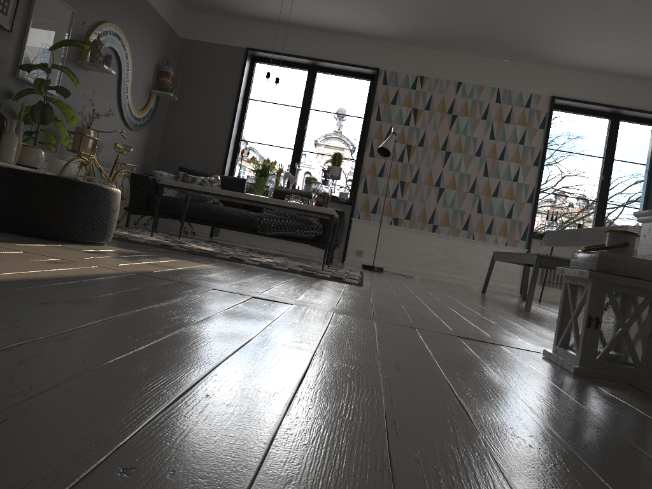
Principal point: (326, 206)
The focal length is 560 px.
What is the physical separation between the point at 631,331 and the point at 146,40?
248 inches

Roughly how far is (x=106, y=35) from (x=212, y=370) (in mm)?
5078

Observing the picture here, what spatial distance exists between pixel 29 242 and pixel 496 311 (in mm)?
2828

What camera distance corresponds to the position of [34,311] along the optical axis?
1.23m

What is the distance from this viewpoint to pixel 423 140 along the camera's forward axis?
24.4 feet

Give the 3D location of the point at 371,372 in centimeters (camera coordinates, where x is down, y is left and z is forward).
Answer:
(37, -10, 125)

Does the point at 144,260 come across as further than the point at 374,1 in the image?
No

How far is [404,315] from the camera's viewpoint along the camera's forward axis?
249 cm

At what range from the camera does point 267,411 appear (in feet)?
2.80

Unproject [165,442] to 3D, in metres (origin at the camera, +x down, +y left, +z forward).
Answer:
(0.28, 0.19, 0.67)

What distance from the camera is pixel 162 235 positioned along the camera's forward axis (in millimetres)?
5212

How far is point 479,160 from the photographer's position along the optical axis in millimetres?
7358

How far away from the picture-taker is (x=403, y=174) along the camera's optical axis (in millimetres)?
7414

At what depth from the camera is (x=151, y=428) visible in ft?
2.32

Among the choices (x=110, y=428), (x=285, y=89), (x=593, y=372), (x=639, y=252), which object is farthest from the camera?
(x=285, y=89)

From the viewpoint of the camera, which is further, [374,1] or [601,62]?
[601,62]

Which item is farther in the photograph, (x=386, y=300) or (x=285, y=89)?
(x=285, y=89)

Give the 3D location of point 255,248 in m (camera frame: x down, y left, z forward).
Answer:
(0.51, 0.86, 6.84)

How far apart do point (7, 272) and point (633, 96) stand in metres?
7.63

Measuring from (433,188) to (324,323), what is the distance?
226 inches

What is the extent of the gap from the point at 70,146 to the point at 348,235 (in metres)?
3.51

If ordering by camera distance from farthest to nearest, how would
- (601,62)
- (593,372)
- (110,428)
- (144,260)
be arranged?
(601,62) → (144,260) → (593,372) → (110,428)

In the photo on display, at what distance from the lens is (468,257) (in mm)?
7275
